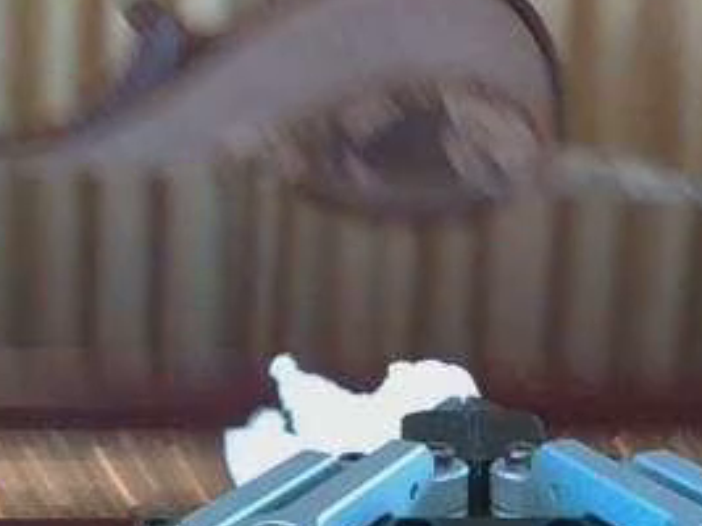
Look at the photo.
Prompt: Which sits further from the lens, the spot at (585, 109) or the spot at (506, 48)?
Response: The spot at (585, 109).

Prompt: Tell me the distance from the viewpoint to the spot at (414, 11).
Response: 1.72 meters.

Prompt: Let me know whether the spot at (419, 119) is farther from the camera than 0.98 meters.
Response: Yep.

